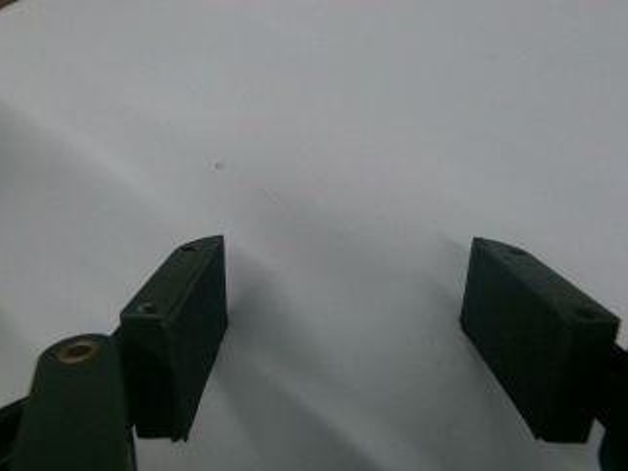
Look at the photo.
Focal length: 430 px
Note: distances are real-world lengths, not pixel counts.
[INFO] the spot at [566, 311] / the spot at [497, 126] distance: 9 cm
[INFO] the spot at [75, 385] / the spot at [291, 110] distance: 11 cm
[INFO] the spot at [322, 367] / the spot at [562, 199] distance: 8 cm
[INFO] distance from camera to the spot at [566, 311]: 6 cm
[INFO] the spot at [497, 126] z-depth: 14 cm
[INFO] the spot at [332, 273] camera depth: 11 cm
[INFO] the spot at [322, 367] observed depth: 10 cm
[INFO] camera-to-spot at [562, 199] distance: 12 cm
